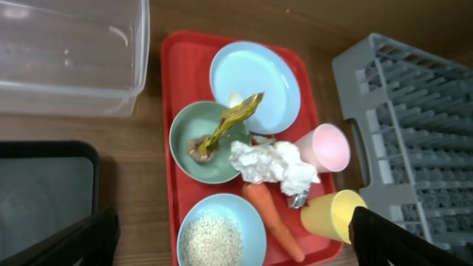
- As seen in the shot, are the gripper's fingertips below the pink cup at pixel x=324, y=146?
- Yes.
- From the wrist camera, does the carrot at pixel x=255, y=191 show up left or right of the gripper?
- Right.
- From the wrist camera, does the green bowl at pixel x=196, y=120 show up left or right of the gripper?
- Left.
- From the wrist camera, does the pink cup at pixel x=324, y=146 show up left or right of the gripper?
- Right.
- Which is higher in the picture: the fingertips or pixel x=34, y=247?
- The fingertips.
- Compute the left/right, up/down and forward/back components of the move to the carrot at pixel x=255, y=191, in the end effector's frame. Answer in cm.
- 2.7 cm right, then 15.6 cm down, then 20.4 cm forward.
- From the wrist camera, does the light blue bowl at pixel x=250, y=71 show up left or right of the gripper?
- Right.
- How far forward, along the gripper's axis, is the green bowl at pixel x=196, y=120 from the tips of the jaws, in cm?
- 27.1 cm.
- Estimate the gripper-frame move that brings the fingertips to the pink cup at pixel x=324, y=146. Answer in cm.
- 13.4 cm right, then 10.9 cm down, then 25.3 cm forward.
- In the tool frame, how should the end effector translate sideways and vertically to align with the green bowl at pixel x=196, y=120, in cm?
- 6.3 cm left, then 7.3 cm down.
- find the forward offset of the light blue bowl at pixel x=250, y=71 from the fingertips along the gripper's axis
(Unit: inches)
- 15.6 in.
